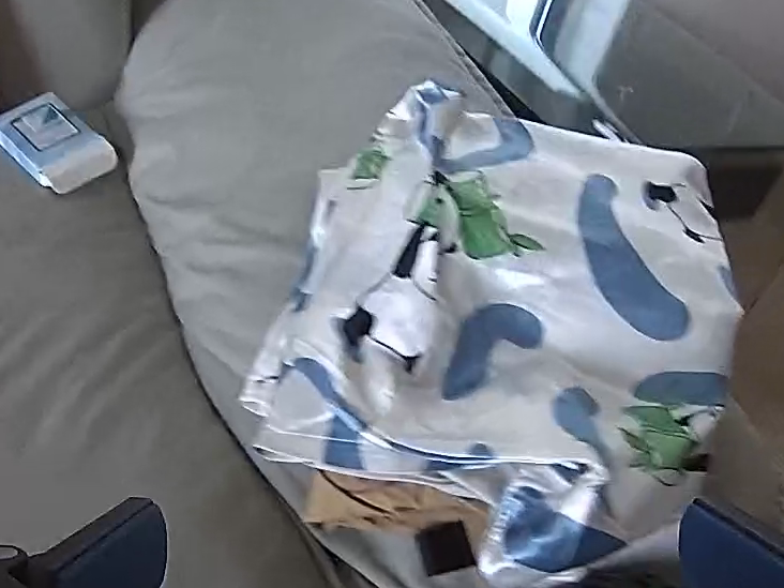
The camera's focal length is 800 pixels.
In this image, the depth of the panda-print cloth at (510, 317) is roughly 43.6 centimetres.
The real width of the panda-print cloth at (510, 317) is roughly 24.8 centimetres.
